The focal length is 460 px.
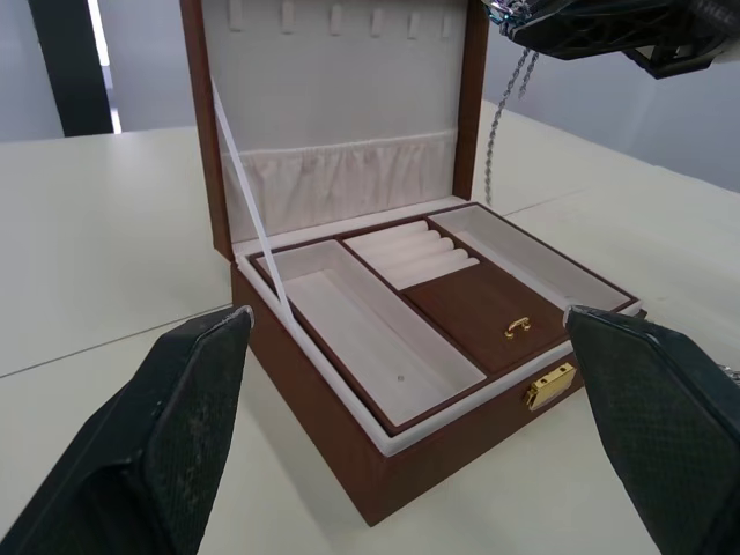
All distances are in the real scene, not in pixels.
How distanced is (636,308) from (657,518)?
25.6 cm

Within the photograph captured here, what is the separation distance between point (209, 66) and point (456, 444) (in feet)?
0.82

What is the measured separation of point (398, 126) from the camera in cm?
36.1

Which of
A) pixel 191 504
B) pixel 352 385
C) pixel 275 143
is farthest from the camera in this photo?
pixel 275 143

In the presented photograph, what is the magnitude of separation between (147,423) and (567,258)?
0.33m

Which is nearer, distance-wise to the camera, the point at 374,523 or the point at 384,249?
the point at 374,523

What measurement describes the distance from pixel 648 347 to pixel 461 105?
0.35 m

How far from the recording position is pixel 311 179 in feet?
1.10

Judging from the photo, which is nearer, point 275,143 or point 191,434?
point 191,434

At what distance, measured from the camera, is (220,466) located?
3.20 inches

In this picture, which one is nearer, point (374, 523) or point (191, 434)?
point (191, 434)

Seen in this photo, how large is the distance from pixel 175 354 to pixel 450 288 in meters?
0.24

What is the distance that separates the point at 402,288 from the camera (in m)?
0.29

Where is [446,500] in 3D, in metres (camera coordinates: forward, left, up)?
(0.240, -0.041, -0.118)

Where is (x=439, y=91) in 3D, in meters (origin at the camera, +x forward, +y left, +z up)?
(0.369, -0.058, 0.150)

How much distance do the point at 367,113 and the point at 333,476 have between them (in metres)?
0.25

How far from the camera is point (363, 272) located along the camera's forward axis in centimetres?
30.1

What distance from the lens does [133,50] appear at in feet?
2.75

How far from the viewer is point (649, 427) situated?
2.86 inches

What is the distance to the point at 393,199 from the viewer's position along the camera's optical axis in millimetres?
389

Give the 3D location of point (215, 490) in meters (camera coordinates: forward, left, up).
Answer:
(0.078, 0.026, -0.037)

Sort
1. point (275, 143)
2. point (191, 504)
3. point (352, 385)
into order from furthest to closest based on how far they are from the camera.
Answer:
point (275, 143) > point (352, 385) > point (191, 504)

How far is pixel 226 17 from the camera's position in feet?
0.84
